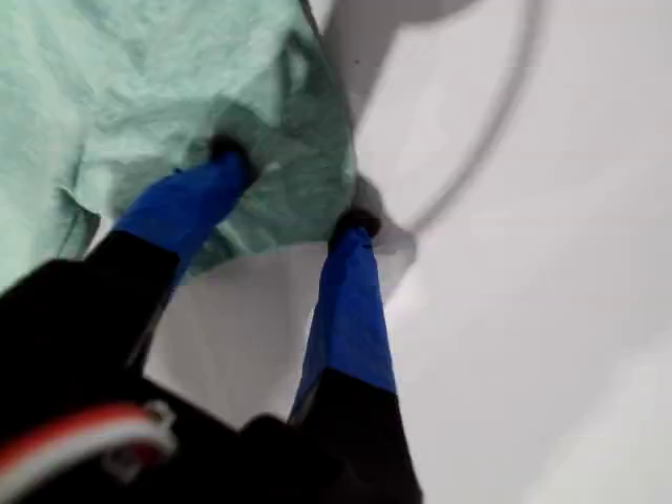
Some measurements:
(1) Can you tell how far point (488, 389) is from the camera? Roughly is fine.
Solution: 22 cm
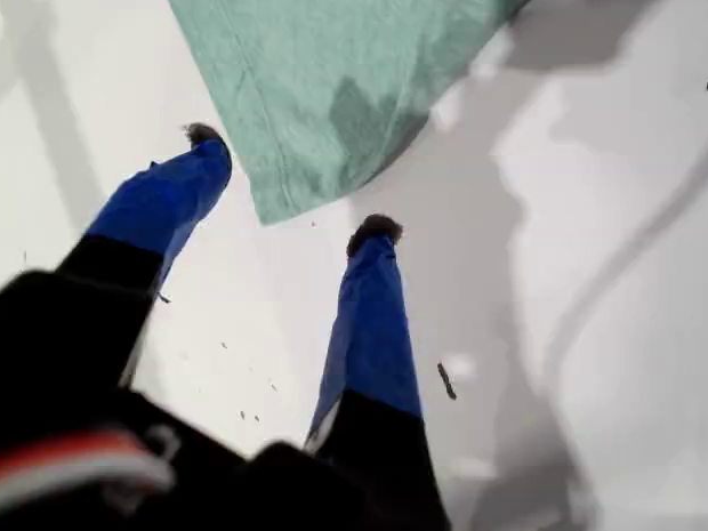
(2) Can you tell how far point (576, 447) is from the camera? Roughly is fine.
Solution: 24 cm
